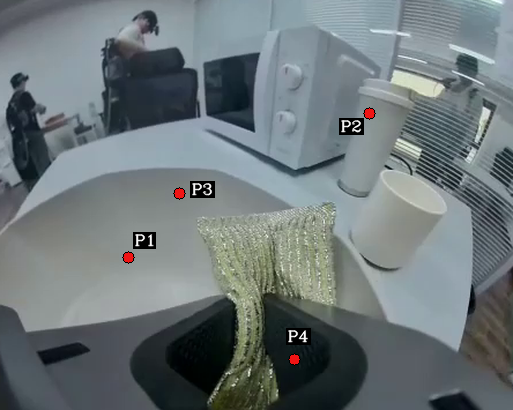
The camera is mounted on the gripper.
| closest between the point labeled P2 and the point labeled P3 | the point labeled P3 |
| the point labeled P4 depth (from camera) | 0.054 meters |
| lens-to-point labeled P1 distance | 0.147 meters |
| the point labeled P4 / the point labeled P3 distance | 0.149 meters |
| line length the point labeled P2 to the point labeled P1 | 0.359 meters |
